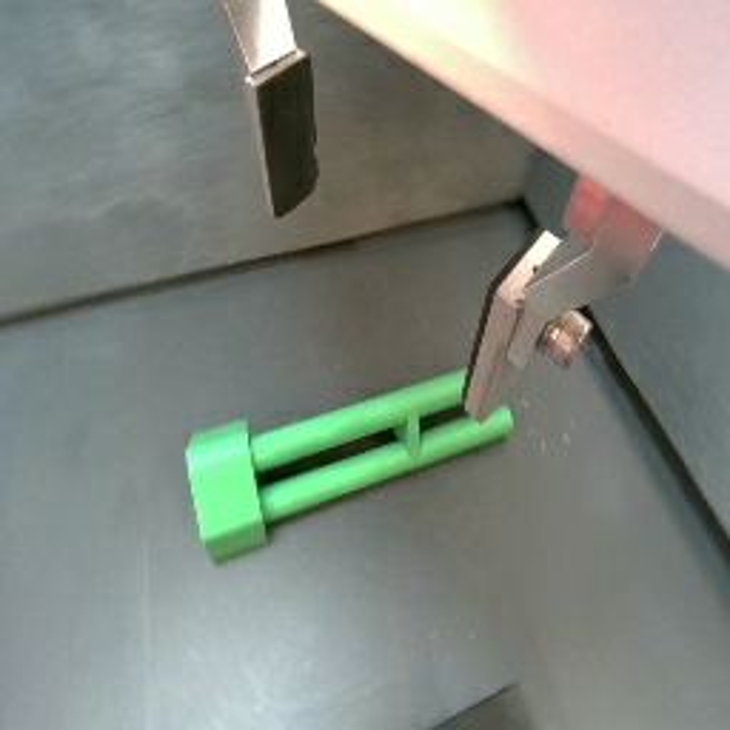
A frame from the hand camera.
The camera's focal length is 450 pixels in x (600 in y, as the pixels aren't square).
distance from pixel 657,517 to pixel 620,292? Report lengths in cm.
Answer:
9.2
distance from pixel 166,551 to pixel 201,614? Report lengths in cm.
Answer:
2.8
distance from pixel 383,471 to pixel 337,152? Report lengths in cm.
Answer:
15.3
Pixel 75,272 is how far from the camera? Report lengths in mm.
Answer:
257
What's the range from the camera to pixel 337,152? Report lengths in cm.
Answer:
27.4
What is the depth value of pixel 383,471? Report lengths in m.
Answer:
0.206
